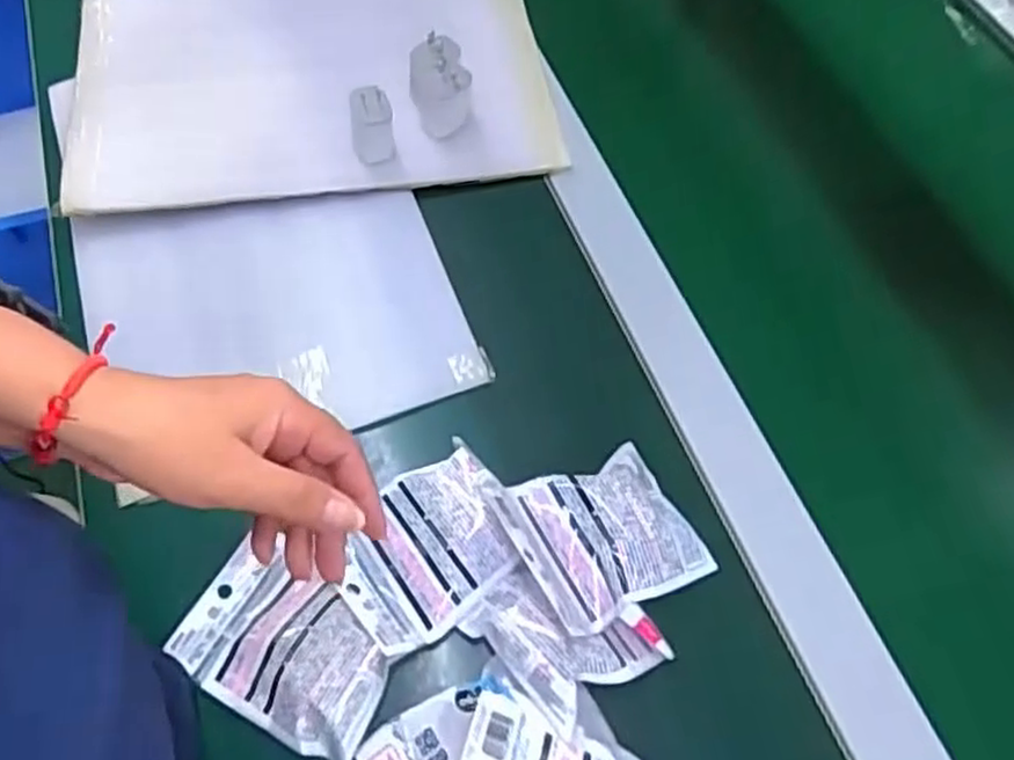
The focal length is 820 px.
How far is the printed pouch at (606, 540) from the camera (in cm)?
49.8
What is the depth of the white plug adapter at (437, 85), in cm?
67.8
